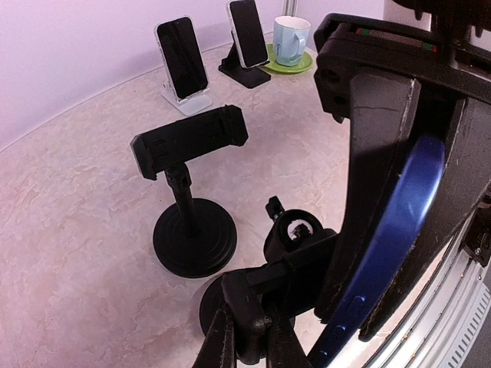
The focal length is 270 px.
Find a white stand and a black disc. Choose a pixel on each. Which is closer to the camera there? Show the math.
White stand: at (189, 106), depth ≈ 50.5 cm
Black disc: at (195, 257), depth ≈ 32.5 cm
Depths: 32.5 < 50.5
Closer to the camera: black disc
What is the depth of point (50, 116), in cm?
51.0
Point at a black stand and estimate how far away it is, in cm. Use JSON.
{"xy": [253, 77], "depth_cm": 57.8}
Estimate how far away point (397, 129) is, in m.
0.062
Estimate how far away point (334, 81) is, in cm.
8.2
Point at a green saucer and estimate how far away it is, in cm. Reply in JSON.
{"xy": [305, 64], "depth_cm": 61.0}
